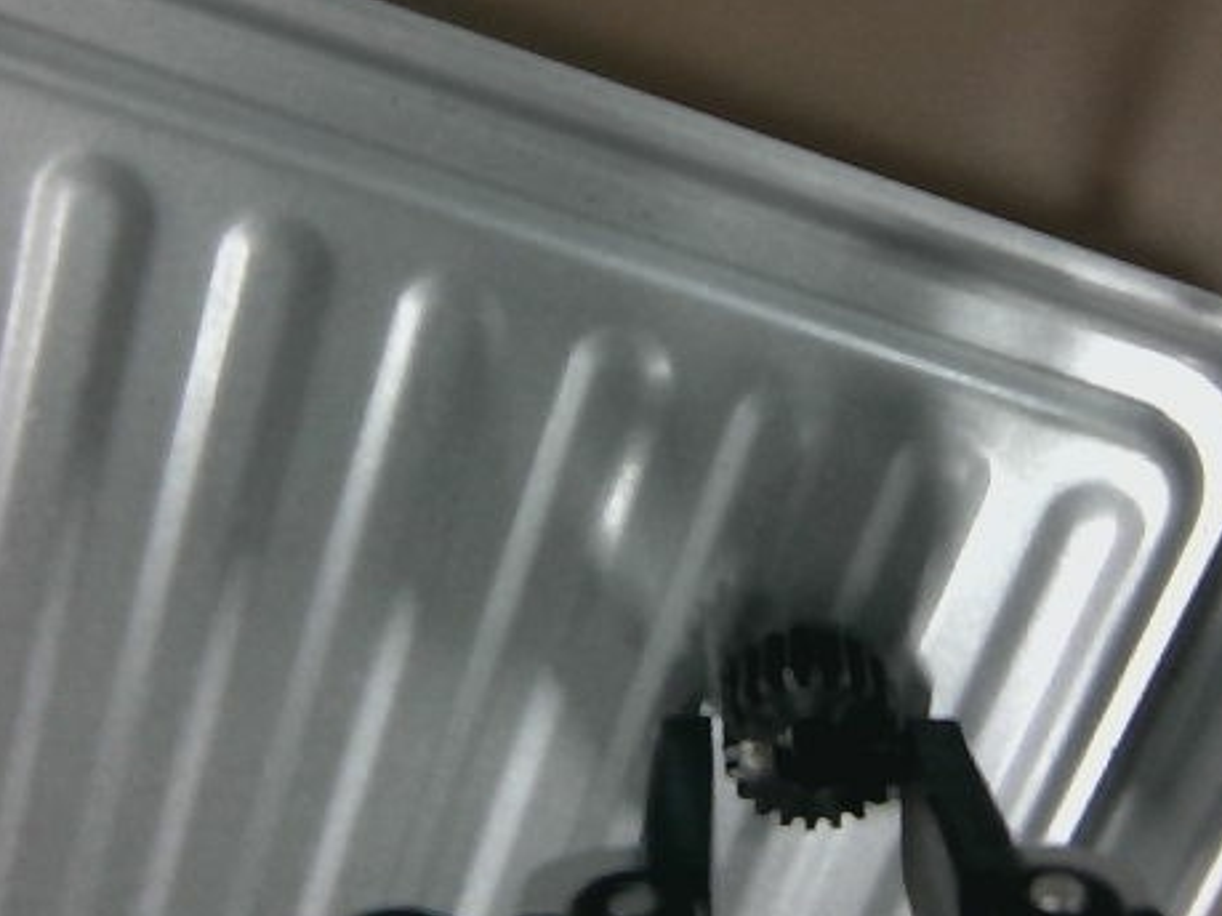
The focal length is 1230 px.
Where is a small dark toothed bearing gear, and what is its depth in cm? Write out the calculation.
Pixel: (805, 696)
Edge pixels: (804, 626), (817, 820)
Size in pixels = √((817 − 804)² + (820 − 626)²) = 194 px
Actual size ≈ 2.3 cm
Distance from the camera = focal length × actual size / size in pixels = 1230 × 2.3 / 194 = 14.6 cm
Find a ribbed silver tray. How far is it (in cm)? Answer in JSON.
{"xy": [363, 384], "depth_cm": 14.2}
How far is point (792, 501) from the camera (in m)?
0.147
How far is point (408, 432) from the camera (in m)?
0.143
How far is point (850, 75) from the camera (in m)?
0.136
